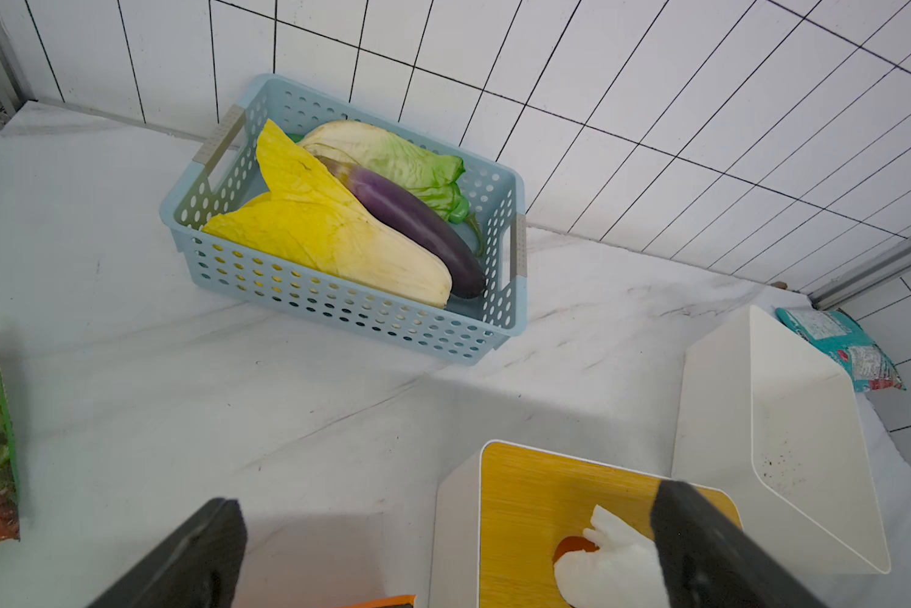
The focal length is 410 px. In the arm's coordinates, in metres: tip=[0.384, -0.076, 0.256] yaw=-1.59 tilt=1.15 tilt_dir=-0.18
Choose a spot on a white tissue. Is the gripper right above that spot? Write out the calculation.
White tissue: pixel (612, 569)
Going straight down, the gripper lands at: (303, 579)
Gap right in the picture ~ 0.182 m
Gap up in the picture ~ 0.002 m
Picture right, in the arm's axes = (cos(yaw), sin(yaw)) = (cos(-1.59), sin(-1.59)) = (-0.019, -1.000)
Picture up, in the arm's axes = (-sin(yaw), cos(yaw)) = (1.000, -0.019)
Move = gap right * picture right + gap up * picture up = 0.182 * (-0.019, -1.000) + 0.002 * (1.000, -0.019) = (-0.001, -0.182) m
Target = tip + move = (0.384, -0.076) + (-0.001, -0.182) = (0.383, -0.258) m
Length of the move = sqrt((-0.001)**2 + (-0.182)**2) = 0.182 m
Lined up (within 0.02 m)? 0.182 >= 0.02, so no
